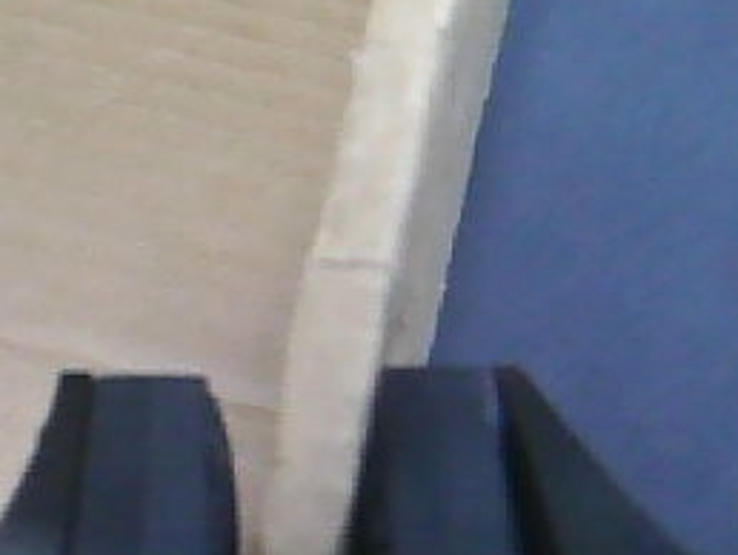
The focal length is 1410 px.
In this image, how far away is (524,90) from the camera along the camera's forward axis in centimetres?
46.3

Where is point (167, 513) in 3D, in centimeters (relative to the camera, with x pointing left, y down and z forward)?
(1.3, 1.5, 9.1)

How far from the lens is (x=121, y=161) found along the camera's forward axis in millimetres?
307

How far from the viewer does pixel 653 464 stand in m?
0.461

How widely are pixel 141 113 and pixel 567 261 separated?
0.196 m

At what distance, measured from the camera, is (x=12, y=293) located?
0.971 feet

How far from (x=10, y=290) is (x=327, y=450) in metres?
0.210

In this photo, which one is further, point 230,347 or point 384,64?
point 230,347

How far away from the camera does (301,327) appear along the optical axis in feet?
0.331

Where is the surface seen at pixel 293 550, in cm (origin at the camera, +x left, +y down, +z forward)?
(0.5, 1.8, 9.7)

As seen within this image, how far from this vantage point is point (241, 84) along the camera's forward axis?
1.059ft

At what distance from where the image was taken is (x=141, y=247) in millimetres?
305

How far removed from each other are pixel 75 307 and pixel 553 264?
0.206 meters

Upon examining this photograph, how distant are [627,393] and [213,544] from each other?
1.270ft

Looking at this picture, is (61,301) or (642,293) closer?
(61,301)

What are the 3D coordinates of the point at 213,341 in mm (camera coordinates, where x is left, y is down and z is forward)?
(34, 14, 314)

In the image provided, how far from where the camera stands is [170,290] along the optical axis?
1.006 feet

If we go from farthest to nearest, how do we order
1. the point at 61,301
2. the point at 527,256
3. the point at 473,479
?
the point at 527,256 → the point at 61,301 → the point at 473,479

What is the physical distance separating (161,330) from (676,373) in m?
0.222

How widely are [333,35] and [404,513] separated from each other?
0.861 ft

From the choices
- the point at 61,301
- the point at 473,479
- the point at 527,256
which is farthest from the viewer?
the point at 527,256

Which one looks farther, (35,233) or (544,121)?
(544,121)

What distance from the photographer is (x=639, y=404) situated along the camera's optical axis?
46.6cm
